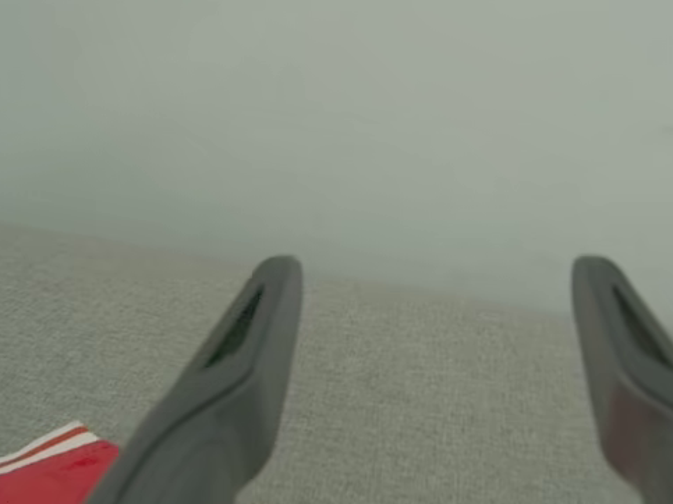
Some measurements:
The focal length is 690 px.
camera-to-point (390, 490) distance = 25.4 centimeters
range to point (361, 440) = 27.6 centimeters
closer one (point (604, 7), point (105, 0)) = Point (604, 7)
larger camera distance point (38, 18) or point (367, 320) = Point (38, 18)
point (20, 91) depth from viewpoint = 60.8 centimeters
